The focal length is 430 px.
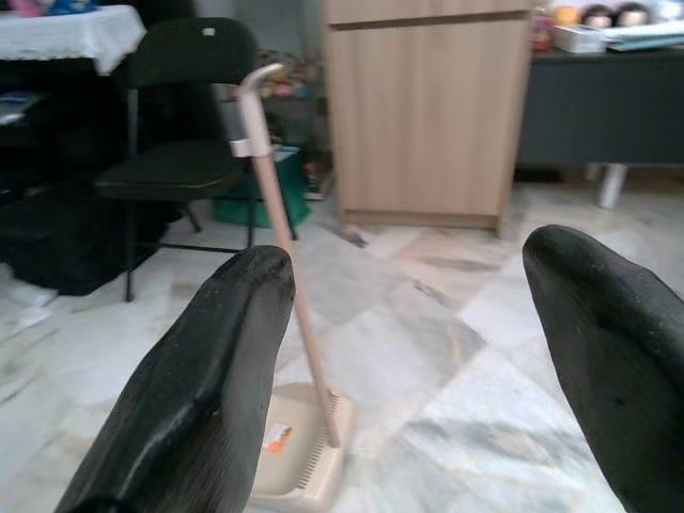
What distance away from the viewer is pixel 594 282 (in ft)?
0.244

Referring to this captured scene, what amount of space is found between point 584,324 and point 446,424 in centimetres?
90.8

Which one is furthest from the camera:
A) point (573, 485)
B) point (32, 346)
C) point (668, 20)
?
point (668, 20)

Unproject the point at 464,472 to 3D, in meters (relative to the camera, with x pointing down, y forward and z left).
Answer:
(0.422, 0.812, -0.227)

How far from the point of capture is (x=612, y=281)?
7.1 centimetres

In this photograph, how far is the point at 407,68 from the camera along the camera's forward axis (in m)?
1.231

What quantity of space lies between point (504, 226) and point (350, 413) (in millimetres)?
855

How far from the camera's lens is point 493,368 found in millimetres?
1004

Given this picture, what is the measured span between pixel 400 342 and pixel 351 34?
0.859 m

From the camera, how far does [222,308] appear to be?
0.229 ft

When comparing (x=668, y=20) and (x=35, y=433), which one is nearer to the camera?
(x=35, y=433)

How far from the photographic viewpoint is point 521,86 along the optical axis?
1.189 metres

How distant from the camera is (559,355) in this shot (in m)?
0.087

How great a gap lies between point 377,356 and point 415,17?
0.897m

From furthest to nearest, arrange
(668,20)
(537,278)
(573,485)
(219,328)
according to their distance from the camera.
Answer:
(668,20)
(573,485)
(537,278)
(219,328)

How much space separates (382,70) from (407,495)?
3.526 ft

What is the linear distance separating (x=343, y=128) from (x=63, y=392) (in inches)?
41.24

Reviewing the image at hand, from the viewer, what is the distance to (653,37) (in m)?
1.241

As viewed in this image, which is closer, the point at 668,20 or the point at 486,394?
the point at 486,394

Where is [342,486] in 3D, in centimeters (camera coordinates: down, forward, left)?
(44.4, 80.5, 0.4)

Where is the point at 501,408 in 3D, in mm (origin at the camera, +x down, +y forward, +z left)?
(339, 917, -336)

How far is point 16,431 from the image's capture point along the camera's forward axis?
0.952m

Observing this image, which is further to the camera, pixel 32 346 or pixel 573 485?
pixel 32 346
